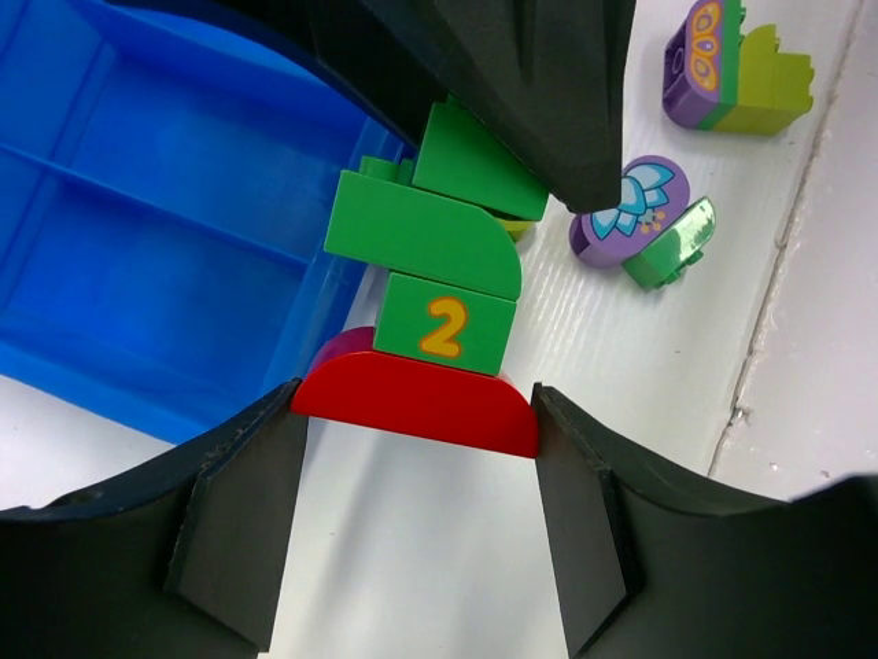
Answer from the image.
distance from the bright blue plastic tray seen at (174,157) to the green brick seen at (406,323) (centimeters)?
About 25.6 cm
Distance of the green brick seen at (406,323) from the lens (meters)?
About 0.127 m
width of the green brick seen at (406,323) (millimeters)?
About 18 mm
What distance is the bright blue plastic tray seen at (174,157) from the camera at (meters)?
About 0.310 m
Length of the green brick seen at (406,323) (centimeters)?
About 3.1 cm
